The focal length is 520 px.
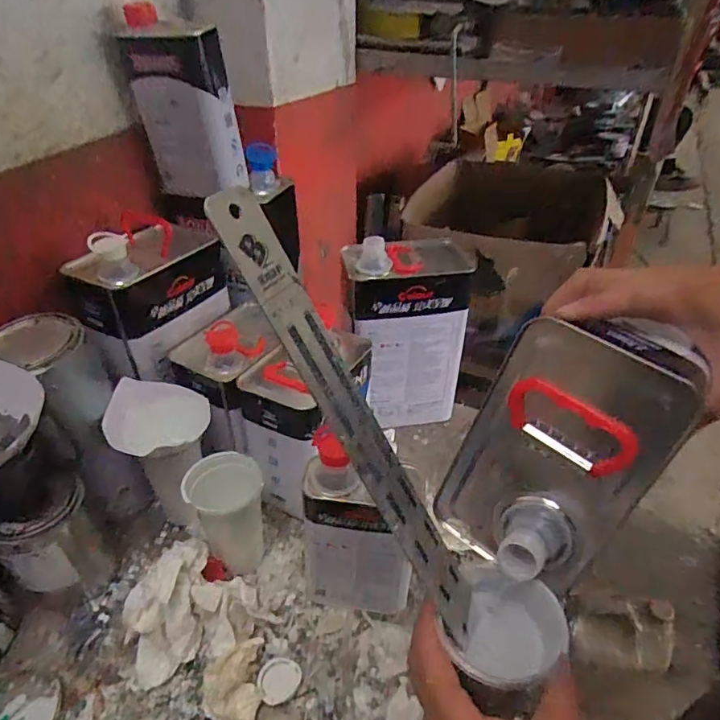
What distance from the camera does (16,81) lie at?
54.6cm

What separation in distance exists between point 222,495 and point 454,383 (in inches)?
15.87

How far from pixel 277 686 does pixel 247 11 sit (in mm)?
811

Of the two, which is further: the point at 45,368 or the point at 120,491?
the point at 120,491

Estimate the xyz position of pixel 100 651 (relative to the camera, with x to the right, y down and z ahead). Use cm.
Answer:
(-28.0, 31.5, 52.5)

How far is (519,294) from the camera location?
104.0cm

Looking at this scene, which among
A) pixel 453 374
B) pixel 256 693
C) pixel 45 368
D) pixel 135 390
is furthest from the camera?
pixel 453 374

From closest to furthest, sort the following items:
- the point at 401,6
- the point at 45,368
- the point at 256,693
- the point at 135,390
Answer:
the point at 256,693 → the point at 45,368 → the point at 135,390 → the point at 401,6

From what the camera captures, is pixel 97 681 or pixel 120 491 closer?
pixel 97 681

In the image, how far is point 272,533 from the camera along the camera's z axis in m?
0.64

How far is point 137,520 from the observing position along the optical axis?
2.112 ft

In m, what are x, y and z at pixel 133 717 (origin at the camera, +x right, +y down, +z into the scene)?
(-0.221, 0.349, 0.468)

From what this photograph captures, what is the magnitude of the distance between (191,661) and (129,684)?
65mm

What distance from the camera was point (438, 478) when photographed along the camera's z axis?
2.437 feet

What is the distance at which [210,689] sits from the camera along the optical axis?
457 millimetres

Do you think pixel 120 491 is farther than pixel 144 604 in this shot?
Yes

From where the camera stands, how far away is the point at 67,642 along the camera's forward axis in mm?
529

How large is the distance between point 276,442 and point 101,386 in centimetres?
21.0

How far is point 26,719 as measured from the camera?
463 millimetres

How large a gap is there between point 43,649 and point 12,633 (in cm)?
4.5

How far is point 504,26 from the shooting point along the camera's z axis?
2.977 feet

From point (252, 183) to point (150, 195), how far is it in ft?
0.43

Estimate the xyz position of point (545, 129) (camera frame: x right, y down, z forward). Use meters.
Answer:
(0.873, -1.073, 2.613)
